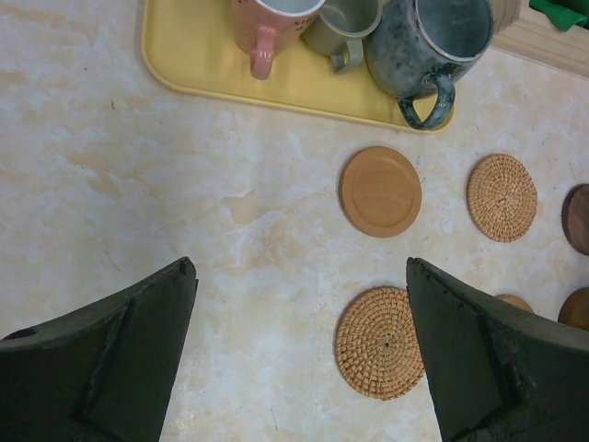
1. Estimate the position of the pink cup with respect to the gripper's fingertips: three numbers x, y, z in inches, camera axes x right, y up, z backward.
(-0.9, 6.2, -4.2)
